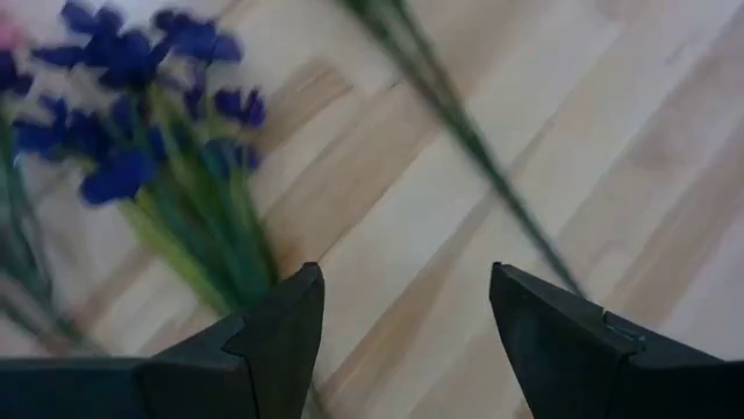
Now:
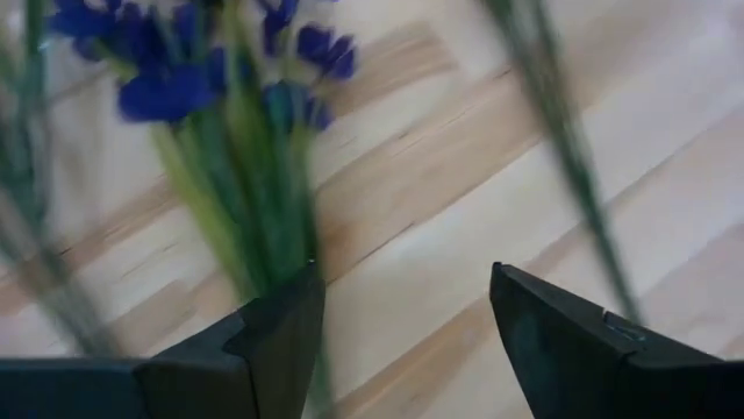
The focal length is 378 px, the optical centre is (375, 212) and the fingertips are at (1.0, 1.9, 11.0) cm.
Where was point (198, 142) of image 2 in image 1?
[156, 204]
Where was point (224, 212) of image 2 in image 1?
[191, 255]
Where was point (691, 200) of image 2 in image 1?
[578, 147]
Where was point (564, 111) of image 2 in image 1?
[453, 100]
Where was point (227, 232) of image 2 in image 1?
[198, 270]
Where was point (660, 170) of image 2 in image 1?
[549, 128]
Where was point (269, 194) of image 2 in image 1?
[223, 232]
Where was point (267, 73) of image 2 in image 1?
[199, 135]
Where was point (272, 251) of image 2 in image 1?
[237, 278]
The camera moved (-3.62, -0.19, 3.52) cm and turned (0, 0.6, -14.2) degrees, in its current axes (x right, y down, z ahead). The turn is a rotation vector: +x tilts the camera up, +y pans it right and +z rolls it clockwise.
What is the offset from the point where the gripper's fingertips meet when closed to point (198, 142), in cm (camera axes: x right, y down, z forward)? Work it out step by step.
Match in image 1: (156, 204)
Lens distortion: small
With the camera's turn undone = (156, 204) rotated by (0, -0.6, 14.2) degrees = (159, 150)
Shift in x = 159 − 198 = -39 px
Pixels from centre = 159 − 375 = -216 px
Depth = (focal length × move right − pixels from centre × move ahead) / shift = (378 × (-3.62) − (-216) × 3.52) / (-39) = (-1368.36 − (-760.32)) / (-39) = -608.04 / (-39) = 15.6 cm
Right of the camera = (x − centre x) × depth / focal length = (198 − 375) × 15.6 / 378 = -7.3 cm
Down from the camera = (y − centre y) × depth / focal length = (142 − 212) × 15.6 / 378 = -2.9 cm
From the fingertips = (right, down, depth) − fingertips = (-7.3, -2.9, 15.6) − (1.0, 1.9, 11.0) = (-8.3, -4.8, 4.6) cm
Would the fingertips close on that exact spot? no
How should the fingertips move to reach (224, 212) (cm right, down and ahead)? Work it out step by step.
Match in image 1: (191, 255)
Lens distortion: small
With the camera's turn undone = (191, 255) rotated by (0, -0.6, 14.2) degrees = (181, 208)
Shift in x = 181 − 224 = -43 px
Pixels from centre = 181 − 375 = -194 px
Depth = (focal length × move right − pixels from centre × move ahead) / shift = (378 × (-3.62) − (-194) × 3.52) / (-43) = (-1368.36 − (-682.88)) / (-43) = -685.48 / (-43) = 15.9 cm
Right of the camera = (x − centre x) × depth / focal length = (224 − 375) × 15.9 / 378 = -6.4 cm
Down from the camera = (y − centre y) × depth / focal length = (212 − 212) × 15.9 / 378 = 0.0 cm
From the fingertips = (right, down, depth) − fingertips = (-6.4, 0.0, 15.9) − (1.0, 1.9, 11.0) = (-7.4, -1.9, 4.9) cm
Would the fingertips close on that exact spot? no
